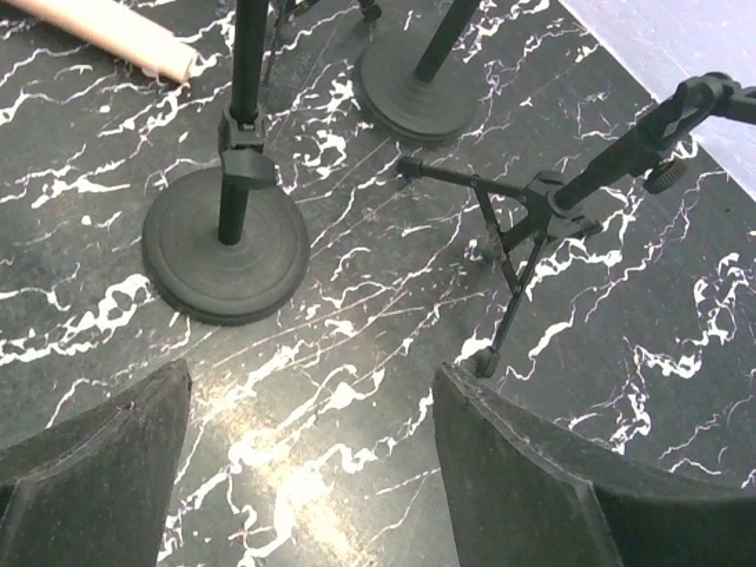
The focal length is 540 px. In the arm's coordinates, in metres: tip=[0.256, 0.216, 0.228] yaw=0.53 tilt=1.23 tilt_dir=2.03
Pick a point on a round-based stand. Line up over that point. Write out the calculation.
Round-based stand: at (223, 284)
Spot straight below the gripper: (238, 448)
Error right in the image ≈ -0.018 m
Error up in the image ≈ 0.102 m
Image right, in the arm's axes = (cos(yaw), sin(yaw)) = (cos(0.53), sin(0.53)) = (0.863, 0.506)
Image up, in the arm's axes = (-sin(yaw), cos(yaw)) = (-0.506, 0.863)
Move = error right × image right + error up × image up = -0.018 × (0.863, 0.506) + 0.102 × (-0.506, 0.863) = (-0.067, 0.079) m
New position = tip + move = (0.256, 0.216) + (-0.067, 0.079) = (0.189, 0.295) m
Length of the move = √((-0.067)² + 0.079²) = 0.104 m
Lined up already (within 0.02 m)? 0.104 ≥ 0.02, so no
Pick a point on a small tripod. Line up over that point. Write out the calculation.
Small tripod: at (552, 199)
Spot straight below the gripper: (238, 448)
Error right in the image ≈ 0.184 m
Error up in the image ≈ 0.152 m
Image right, in the arm's axes = (cos(yaw), sin(yaw)) = (cos(0.53), sin(0.53)) = (0.863, 0.506)
Image up, in the arm's axes = (-sin(yaw), cos(yaw)) = (-0.506, 0.863)
Move = error right × image right + error up × image up = 0.184 × (0.863, 0.506) + 0.152 × (-0.506, 0.863) = (0.082, 0.224) m
New position = tip + move = (0.256, 0.216) + (0.082, 0.224) = (0.338, 0.440) m
Length of the move = √(0.082² + 0.224²) = 0.239 m
Lined up already (within 0.02 m)? 0.239 ≥ 0.02, so no
